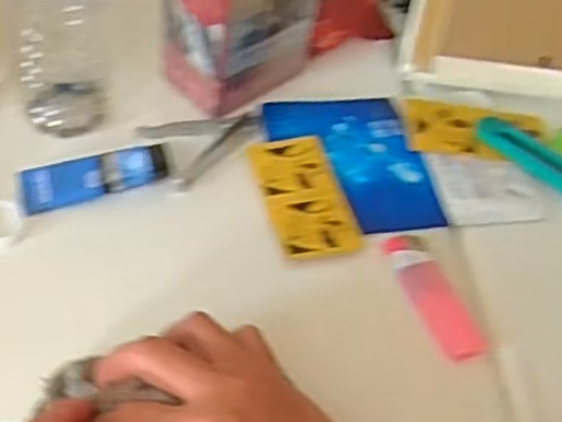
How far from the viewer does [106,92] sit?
0.557 m

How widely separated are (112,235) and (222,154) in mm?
96

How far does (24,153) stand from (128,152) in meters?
0.076

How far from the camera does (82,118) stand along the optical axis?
542mm

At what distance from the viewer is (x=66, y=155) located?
52.0 cm

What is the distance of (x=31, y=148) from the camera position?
0.519m

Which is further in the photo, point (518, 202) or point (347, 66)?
point (347, 66)

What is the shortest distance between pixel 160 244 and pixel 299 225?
0.086 meters

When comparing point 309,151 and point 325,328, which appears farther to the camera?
point 309,151

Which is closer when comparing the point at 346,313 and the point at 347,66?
the point at 346,313

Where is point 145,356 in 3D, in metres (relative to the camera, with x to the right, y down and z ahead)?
(-0.062, 0.067, 0.359)

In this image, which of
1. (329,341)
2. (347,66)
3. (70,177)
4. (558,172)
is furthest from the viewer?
(347,66)

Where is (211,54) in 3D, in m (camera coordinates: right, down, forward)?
(-0.047, -0.103, 0.527)

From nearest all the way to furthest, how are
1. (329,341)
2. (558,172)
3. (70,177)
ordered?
(329,341) < (70,177) < (558,172)

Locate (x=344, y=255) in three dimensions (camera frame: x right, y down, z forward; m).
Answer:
(0.036, 0.026, 0.484)

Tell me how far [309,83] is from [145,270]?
204 millimetres

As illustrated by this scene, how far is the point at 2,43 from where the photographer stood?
1.779ft

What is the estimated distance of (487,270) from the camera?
1.676 feet

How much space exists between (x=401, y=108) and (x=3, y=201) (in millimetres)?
282

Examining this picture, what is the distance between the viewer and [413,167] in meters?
0.543

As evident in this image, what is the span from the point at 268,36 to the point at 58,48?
14.3cm

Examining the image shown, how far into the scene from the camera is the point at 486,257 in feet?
1.696

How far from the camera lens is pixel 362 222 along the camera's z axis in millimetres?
509
